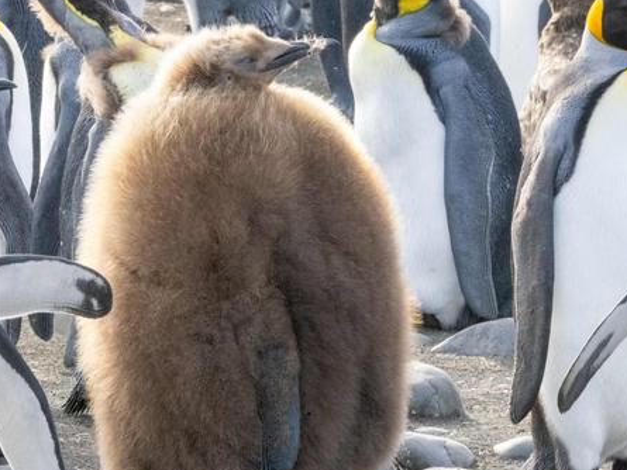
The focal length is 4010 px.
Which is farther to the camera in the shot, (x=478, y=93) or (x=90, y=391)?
(x=478, y=93)

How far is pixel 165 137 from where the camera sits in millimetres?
7940

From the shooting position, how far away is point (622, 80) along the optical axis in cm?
907

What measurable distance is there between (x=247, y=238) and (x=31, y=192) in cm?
464

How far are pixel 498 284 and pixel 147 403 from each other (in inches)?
194

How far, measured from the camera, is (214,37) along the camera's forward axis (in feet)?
26.8

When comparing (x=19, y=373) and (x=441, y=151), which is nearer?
(x=19, y=373)

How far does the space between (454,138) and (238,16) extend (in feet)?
23.5

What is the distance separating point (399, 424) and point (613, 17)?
1.34m

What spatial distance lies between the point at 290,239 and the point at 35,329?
328cm

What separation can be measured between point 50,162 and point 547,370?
101 inches

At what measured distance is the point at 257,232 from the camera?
784 cm

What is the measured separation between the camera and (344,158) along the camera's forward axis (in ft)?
26.7

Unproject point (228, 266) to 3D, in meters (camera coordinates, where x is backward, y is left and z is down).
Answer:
(-7.80, 0.16, 0.06)

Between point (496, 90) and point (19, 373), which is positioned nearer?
point (19, 373)

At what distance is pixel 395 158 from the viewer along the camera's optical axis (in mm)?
12556

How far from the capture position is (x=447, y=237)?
497 inches

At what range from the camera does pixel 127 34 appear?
34.6 ft

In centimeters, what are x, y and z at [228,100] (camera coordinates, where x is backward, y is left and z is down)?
(-803, 17, -27)

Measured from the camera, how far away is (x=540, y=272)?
29.5 ft

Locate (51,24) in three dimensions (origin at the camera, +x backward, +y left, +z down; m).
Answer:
(-11.06, 0.72, -0.58)
